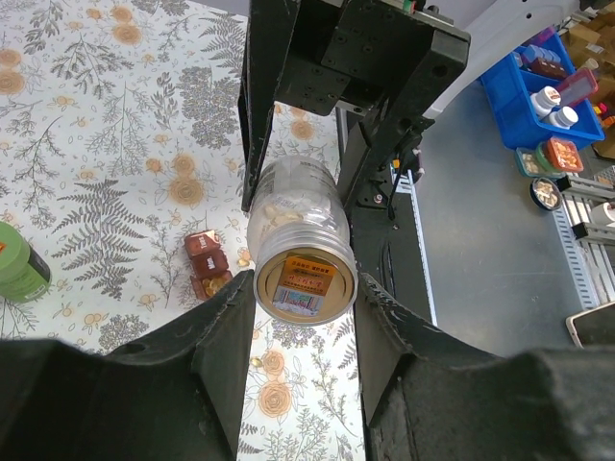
Pixel (x=218, y=440) and pixel (x=292, y=299) differ in depth, and the closer of them is pixel (x=218, y=440).
From where the picture was taken, pixel (x=339, y=60) is about 198 mm away.
Pixel (x=279, y=162) sits 213 mm from the camera.
Straight-line distance, pixel (x=218, y=440) to pixel (x=534, y=111): 828 mm.
Looking through the camera, pixel (x=160, y=271) is about 456 mm away.
Of pixel (x=534, y=111) and pixel (x=54, y=109), the more distant from the viewpoint is pixel (x=534, y=111).
Measured in 3D, the distance from pixel (x=160, y=271) to pixel (x=292, y=299) is 359 mm.
Measured point to point, pixel (x=54, y=109) and pixel (x=279, y=162) are 438 mm apart.
